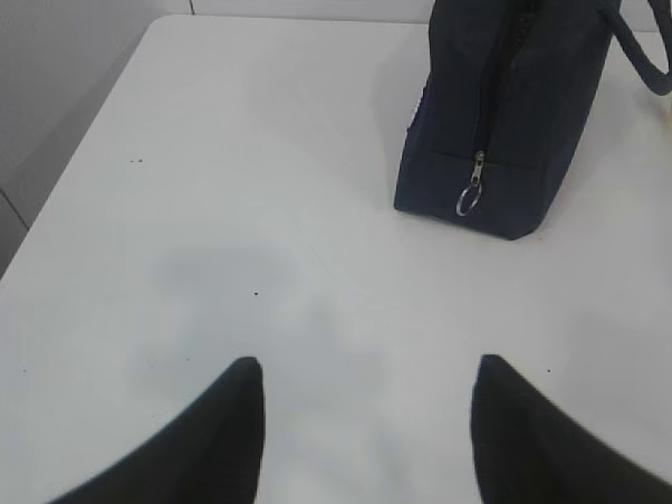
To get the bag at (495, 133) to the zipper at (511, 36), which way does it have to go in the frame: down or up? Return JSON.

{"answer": "up"}

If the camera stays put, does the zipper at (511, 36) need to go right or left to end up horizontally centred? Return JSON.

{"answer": "left"}

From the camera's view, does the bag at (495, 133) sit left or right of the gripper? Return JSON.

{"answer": "right"}

